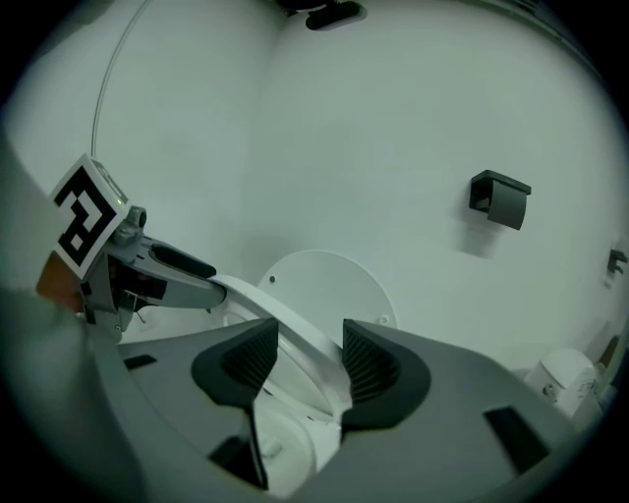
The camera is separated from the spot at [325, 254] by 0.286 m.
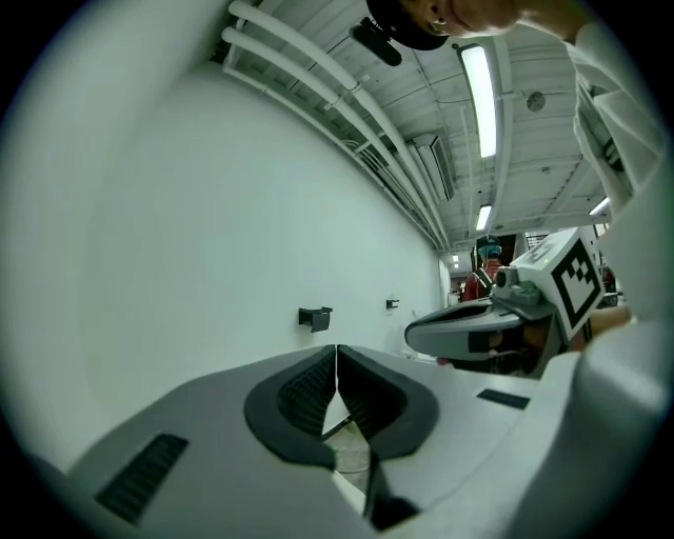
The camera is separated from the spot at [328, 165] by 1.181 m.
